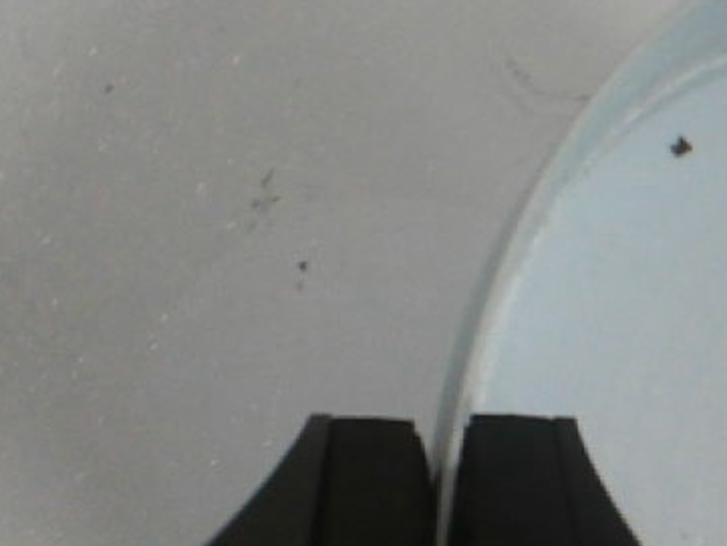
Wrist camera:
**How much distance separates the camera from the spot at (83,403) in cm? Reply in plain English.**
Maybe 18.8 cm.

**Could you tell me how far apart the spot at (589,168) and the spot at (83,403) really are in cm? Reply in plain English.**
~10.4 cm

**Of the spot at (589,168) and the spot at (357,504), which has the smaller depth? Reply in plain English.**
Should be the spot at (357,504).

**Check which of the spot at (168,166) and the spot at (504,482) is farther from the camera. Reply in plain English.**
It would be the spot at (168,166).

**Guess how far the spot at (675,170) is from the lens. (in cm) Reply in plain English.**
Roughly 14.7 cm.

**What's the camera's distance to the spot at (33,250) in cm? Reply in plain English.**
18.8 cm, roughly.

